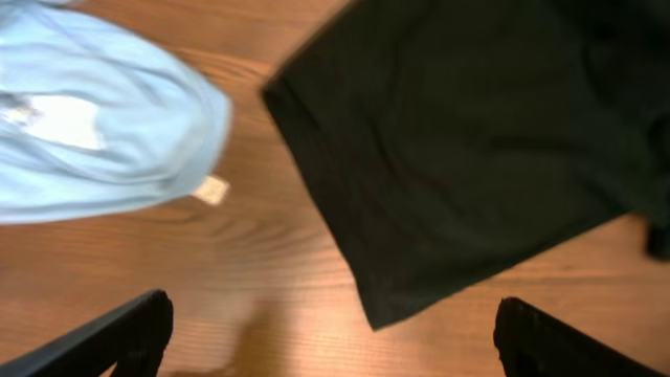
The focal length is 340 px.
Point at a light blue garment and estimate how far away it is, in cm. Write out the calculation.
Pixel: (75, 62)
Edge pixels: (115, 26), (115, 212)
Apparent size = 212 - 26 = 186 px
True size ~ 17.7 cm
Distance from the camera = focal length * true size / apparent size = 340 * 17.7 / 186 = 32.4 cm
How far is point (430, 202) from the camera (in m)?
0.381
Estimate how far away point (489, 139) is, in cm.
37.5
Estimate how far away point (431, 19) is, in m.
0.348
